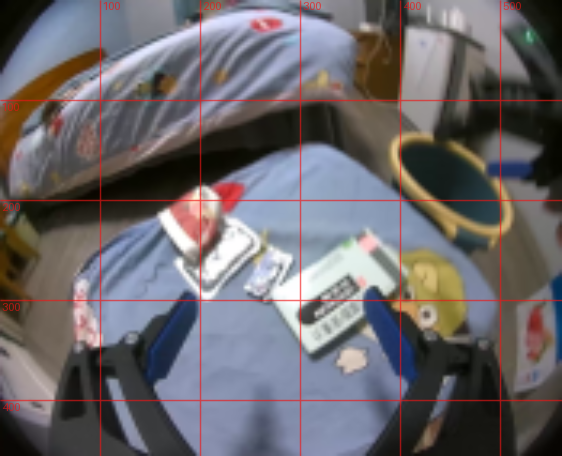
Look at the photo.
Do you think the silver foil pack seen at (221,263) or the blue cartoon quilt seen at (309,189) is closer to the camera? silver foil pack
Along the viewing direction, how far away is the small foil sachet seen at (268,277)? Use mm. 221
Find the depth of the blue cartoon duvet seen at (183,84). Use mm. 405
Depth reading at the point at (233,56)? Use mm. 358
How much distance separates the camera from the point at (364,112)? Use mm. 1042
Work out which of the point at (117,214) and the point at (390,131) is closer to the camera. point at (117,214)
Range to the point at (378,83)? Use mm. 1077
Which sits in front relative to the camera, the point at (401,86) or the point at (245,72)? point at (245,72)
